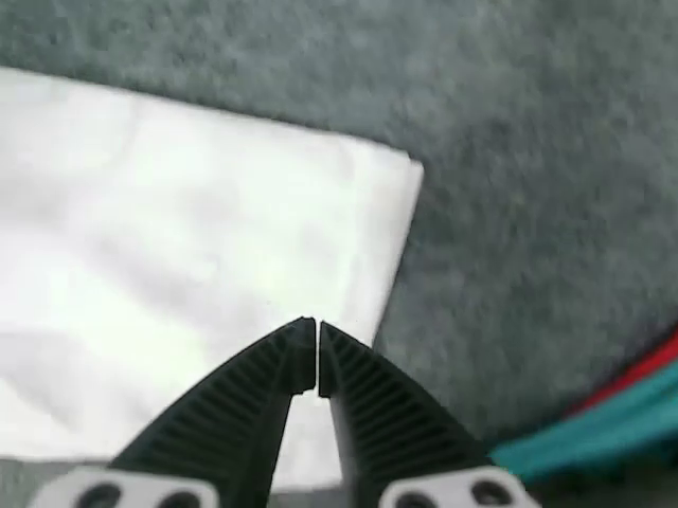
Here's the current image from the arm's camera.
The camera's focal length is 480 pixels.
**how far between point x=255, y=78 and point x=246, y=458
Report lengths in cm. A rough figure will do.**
About 14 cm.

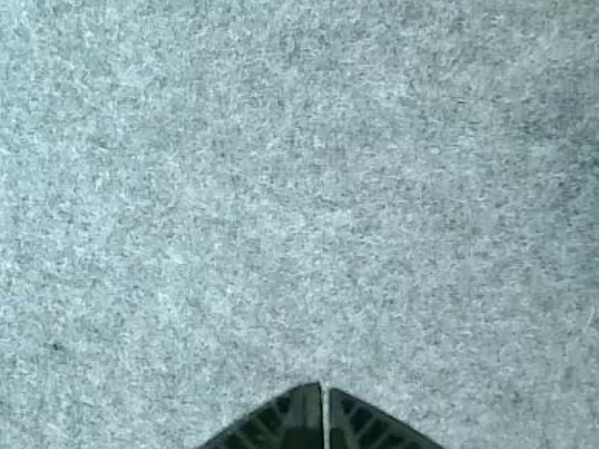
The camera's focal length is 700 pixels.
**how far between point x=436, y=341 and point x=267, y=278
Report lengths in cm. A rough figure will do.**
About 6 cm.

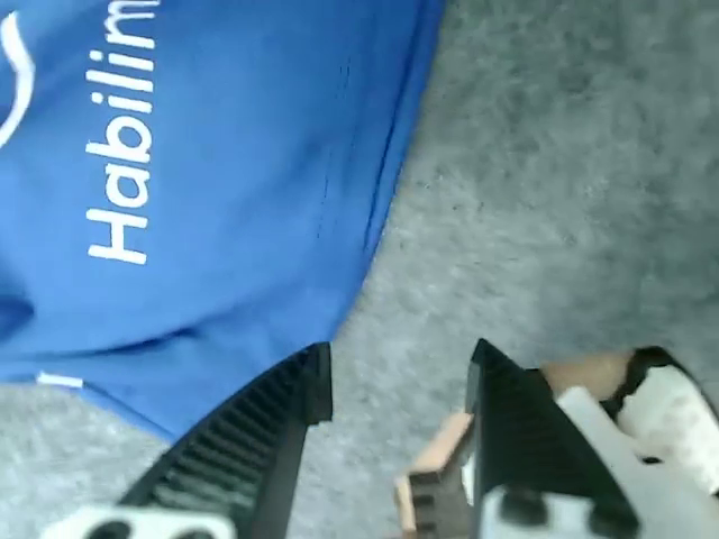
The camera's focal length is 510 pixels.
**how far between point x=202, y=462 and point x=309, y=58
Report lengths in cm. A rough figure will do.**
About 12 cm.

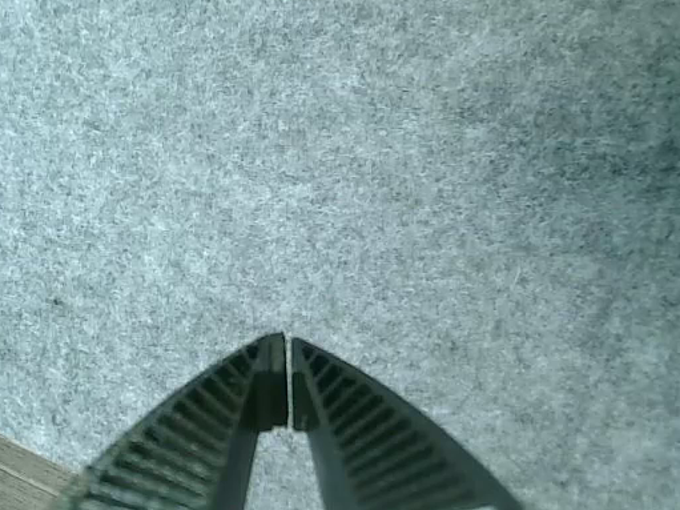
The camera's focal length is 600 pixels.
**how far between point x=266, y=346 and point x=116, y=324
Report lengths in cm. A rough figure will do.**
About 16 cm.

